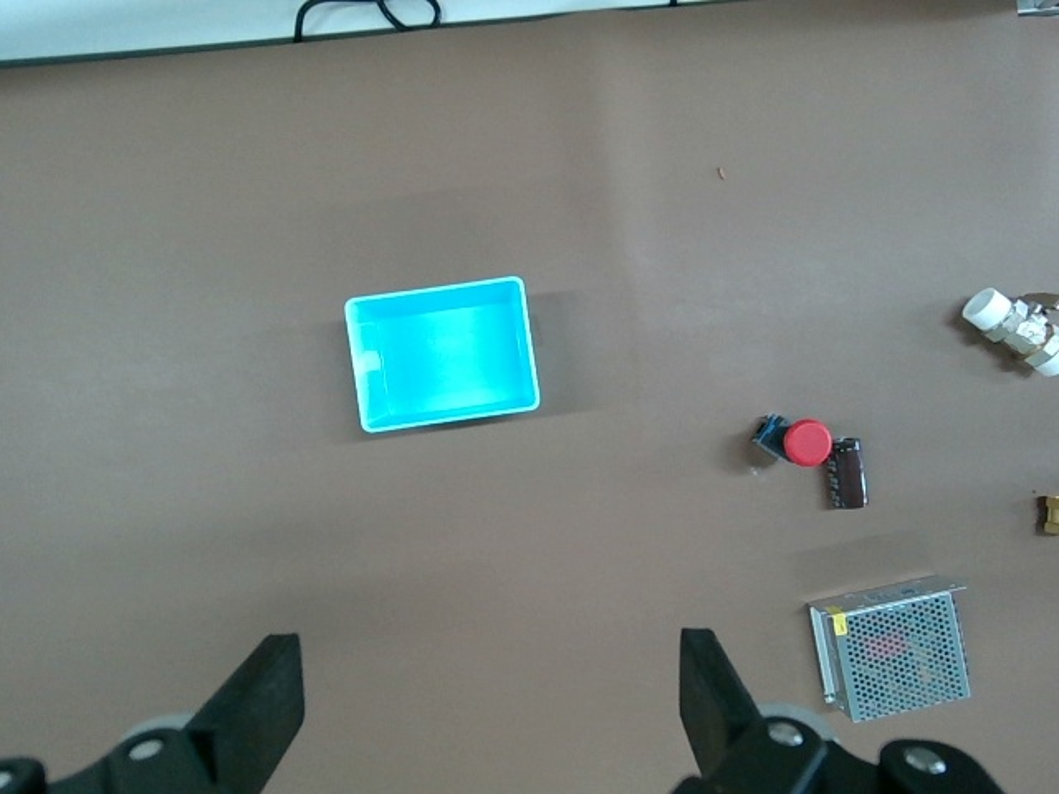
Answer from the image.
Before I do anything, I need to know how wide the red button at column 806, row 442 is. I need it in cm.

3.9 cm or so.

